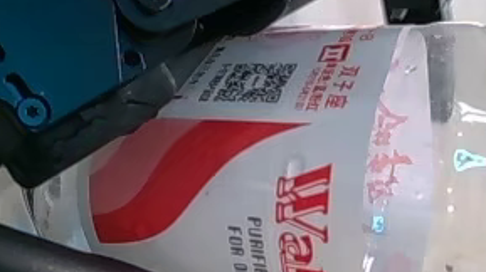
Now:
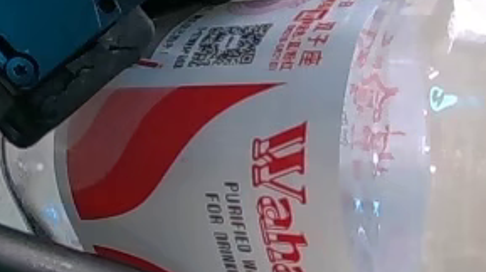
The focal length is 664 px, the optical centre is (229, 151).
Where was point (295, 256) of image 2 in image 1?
moved
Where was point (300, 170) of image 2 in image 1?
moved
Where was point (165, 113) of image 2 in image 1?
moved
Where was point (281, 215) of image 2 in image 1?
moved
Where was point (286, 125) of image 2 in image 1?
moved
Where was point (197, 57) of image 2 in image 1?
moved
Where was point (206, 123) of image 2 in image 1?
moved
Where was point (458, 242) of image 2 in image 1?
moved
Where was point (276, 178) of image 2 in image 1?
moved
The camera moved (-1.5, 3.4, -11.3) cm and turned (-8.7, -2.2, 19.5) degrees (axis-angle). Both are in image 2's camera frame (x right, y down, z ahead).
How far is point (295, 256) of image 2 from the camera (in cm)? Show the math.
Same point in image 1: it moved, so can't triangulate
Depth ≈ 9.0 cm
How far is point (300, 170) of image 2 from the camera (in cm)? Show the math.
Same point in image 1: it moved, so can't triangulate
Depth ≈ 8.6 cm
